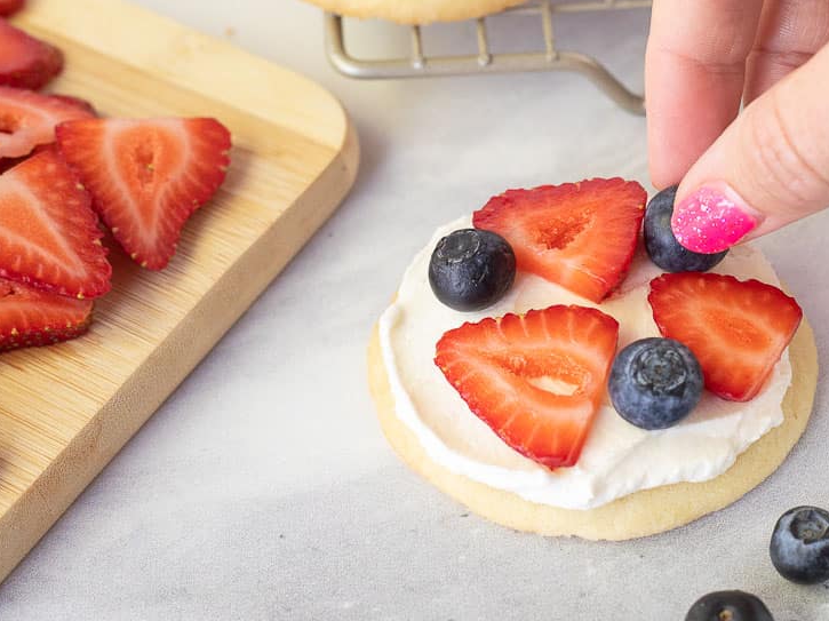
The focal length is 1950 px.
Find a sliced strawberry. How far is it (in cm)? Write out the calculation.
Pixel: (534, 375)
Endpoints: (437, 358), (602, 389)
Size in the image = √((602 − 437)² + (389 − 358)²) = 168 px
Real size ≈ 2.8 cm
Depth = focal length × real size ÷ size in the image = 1950 × 2.8 ÷ 168 = 32.5 cm
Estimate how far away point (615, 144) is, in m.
0.40
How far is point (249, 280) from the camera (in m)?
0.36
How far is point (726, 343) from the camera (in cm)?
32.9
